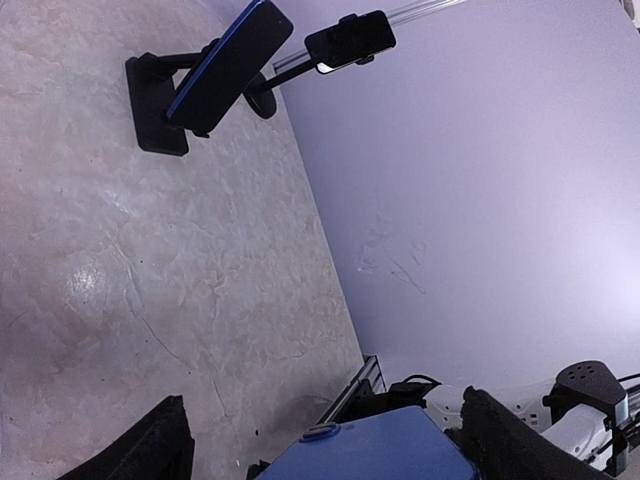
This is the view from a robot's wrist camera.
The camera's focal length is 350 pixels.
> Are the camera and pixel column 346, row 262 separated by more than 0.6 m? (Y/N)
Y
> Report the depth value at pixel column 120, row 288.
24.0 cm
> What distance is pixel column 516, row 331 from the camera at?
65.5 cm
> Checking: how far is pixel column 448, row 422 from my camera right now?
42.9 cm
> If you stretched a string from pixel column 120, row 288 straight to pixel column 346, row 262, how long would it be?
58.7 cm
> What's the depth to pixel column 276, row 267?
48.7 cm
